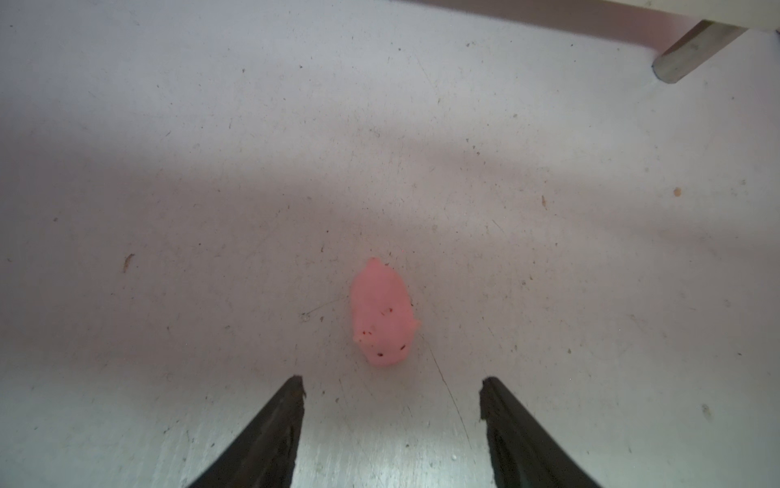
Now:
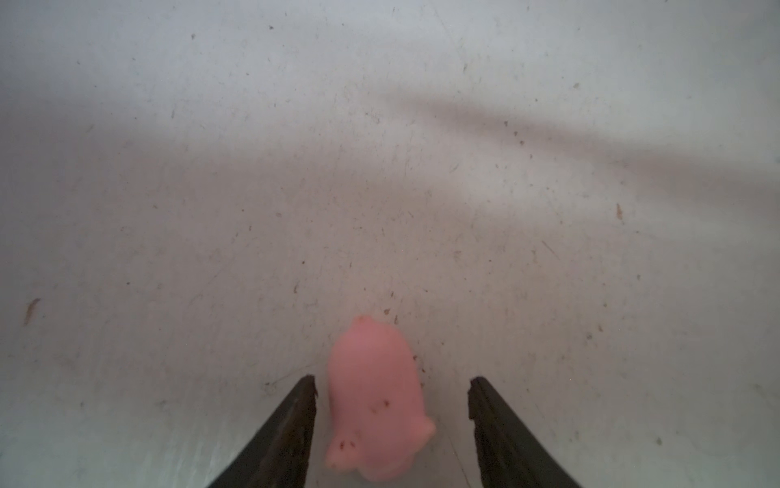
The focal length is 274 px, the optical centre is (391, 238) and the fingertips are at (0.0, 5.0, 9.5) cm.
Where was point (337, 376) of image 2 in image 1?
[357, 295]
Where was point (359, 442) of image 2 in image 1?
[374, 332]
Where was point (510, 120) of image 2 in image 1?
[469, 138]
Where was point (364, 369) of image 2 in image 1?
[376, 289]
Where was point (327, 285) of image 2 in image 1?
[345, 247]
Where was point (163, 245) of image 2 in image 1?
[225, 218]
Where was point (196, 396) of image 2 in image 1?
[252, 322]
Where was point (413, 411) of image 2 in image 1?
[408, 317]
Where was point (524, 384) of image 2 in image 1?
[480, 314]
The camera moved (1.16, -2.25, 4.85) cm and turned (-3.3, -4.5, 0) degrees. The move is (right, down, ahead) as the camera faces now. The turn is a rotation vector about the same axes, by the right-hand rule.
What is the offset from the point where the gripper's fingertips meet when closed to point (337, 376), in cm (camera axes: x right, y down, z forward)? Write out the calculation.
Match in image 1: (357, 295)
Lens distortion: small
Without the rotation = (357, 295) rotated by (3.3, 4.5, 0) degrees = (379, 278)
Shift in y = 278 − 376 = -98 px
Pixels from centre = 278 − 238 = 40 px
Depth = (focal length × move down − pixels from centre × move ahead) ÷ shift = (274 × (-2.25) − 40 × 4.85) ÷ (-98) = (-616.5 − 194) ÷ (-98) = -810.5 ÷ (-98) = 8.3 cm
Right of the camera ≈ -1.6 cm
Down from the camera ≈ 3.9 cm
Offset = (right, down, depth) − fingertips = (-1.6, 3.9, 8.3) − (0.0, 5.0, 9.5) = (-1.6, -1.1, -1.2) cm
Between the fingers? maybe
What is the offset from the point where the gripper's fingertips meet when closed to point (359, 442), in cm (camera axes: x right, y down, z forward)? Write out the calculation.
Match in image 1: (374, 332)
Lens distortion: small
Without the rotation = (374, 332) rotated by (3.3, 4.5, 0) degrees = (396, 315)
Shift in y = 315 − 442 = -127 px
Pixels from centre = 315 − 238 = 77 px
Depth = (focal length × move down − pixels from centre × move ahead) ÷ shift = (274 × (-2.25) − 77 × 4.85) ÷ (-127) = (-616.5 − 373.45) ÷ (-127) = -989.95 ÷ (-127) = 7.8 cm
Right of the camera ≈ -0.9 cm
Down from the camera ≈ 5.4 cm
Offset = (right, down, depth) − fingertips = (-0.9, 5.4, 7.8) − (0.0, 5.0, 9.5) = (-0.9, 0.4, -1.7) cm
Between the fingers? yes
